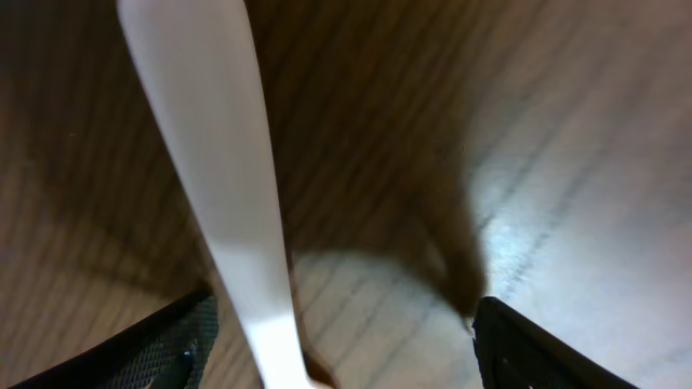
(1) From the wrist cam's point of view, where is the white fork handle relative to the gripper's aim, horizontally and vertically?
A) right by 3 centimeters, then down by 7 centimeters
B) left by 3 centimeters, then up by 7 centimeters
C) right by 3 centimeters, then up by 7 centimeters
D) left by 3 centimeters, then down by 7 centimeters
Solution: B)
